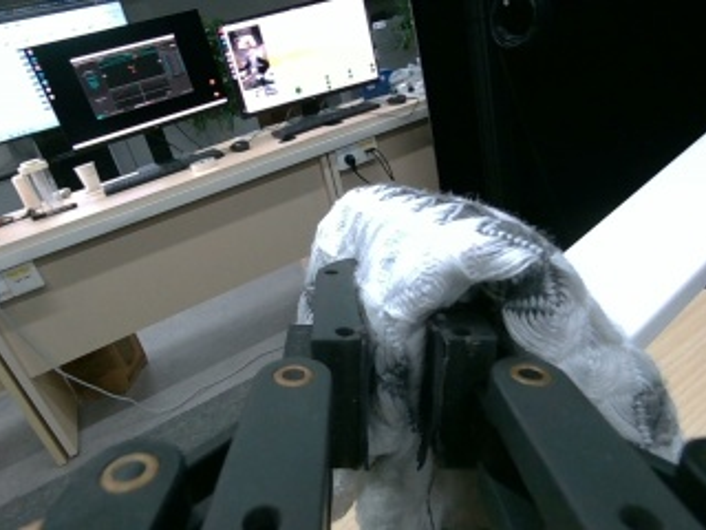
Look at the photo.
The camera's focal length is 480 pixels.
which of pixel (x=14, y=60) and pixel (x=283, y=32) does the camera see from farther away

Pixel (x=14, y=60) is farther.

What is the Euclidean distance between pixel (x=14, y=60) and pixel (x=234, y=23) in m?

3.29 m or so.

I'm trying to tell which is farther from the camera, pixel (x=627, y=177) or pixel (x=250, y=142).

That would be pixel (x=250, y=142).

dist pixel (x=561, y=191) to pixel (x=413, y=157) in m?

I get 0.59 m.

Say the depth of pixel (x=413, y=157). (in m)

The camera is 1.89 m from pixel (x=413, y=157).

